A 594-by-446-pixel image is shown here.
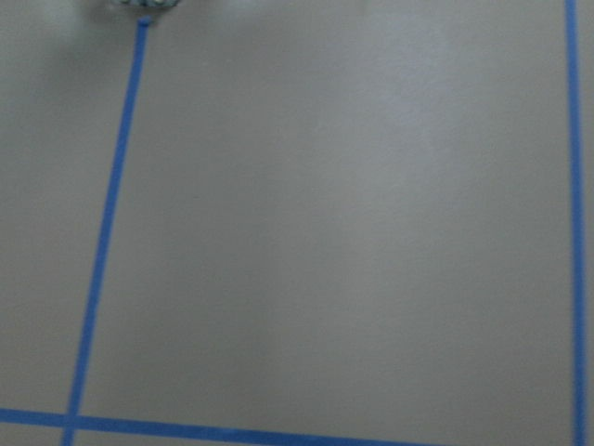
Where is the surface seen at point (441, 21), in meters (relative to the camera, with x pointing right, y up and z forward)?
(0.143, 0.198, 0.425)

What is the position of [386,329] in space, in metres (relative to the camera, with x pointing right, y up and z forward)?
(0.077, -0.093, 0.370)

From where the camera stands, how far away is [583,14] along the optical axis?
0.427 meters

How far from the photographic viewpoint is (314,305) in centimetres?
37.3

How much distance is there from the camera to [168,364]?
1.201ft

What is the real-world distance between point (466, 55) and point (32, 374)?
493mm

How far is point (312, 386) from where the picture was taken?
0.360 meters

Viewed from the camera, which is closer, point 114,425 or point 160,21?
point 114,425

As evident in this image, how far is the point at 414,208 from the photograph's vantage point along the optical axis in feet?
1.279

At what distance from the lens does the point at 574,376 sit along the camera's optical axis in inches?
14.19

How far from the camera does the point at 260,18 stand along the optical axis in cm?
42.9

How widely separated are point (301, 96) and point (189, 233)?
16.8 cm

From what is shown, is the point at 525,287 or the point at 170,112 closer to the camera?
the point at 525,287

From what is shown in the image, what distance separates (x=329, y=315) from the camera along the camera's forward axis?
0.371 meters

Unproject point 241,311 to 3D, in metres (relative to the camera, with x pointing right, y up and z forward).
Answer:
(-0.048, -0.079, 0.373)

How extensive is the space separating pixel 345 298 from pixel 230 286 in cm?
10.2

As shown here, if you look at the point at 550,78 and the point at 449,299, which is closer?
the point at 449,299

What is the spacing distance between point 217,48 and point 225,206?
6.33 inches

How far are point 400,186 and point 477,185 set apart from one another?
0.071 meters

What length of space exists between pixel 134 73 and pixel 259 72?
12.3 centimetres

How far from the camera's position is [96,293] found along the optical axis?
1.239 feet

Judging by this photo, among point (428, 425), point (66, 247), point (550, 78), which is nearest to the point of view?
point (428, 425)

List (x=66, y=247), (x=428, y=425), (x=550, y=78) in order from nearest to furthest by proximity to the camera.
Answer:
1. (x=428, y=425)
2. (x=66, y=247)
3. (x=550, y=78)
